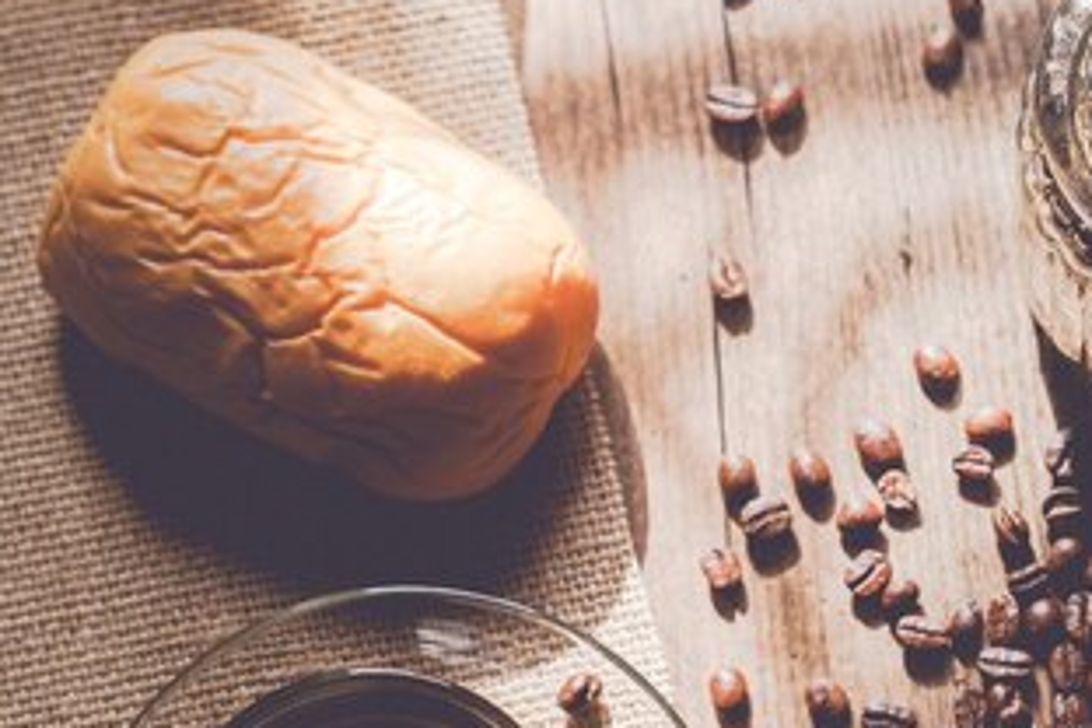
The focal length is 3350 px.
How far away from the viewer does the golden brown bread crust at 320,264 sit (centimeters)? I'd estimate 67.6 cm.
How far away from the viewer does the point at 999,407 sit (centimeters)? I'd estimate 71.9 cm.
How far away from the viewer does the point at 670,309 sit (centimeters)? I'd estimate 72.1 cm.
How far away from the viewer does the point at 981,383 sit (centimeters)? I'd estimate 71.9 cm.
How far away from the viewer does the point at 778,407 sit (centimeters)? I'd estimate 72.0 cm.
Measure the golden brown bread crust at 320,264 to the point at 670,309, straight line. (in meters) Straight line: 0.083 m.
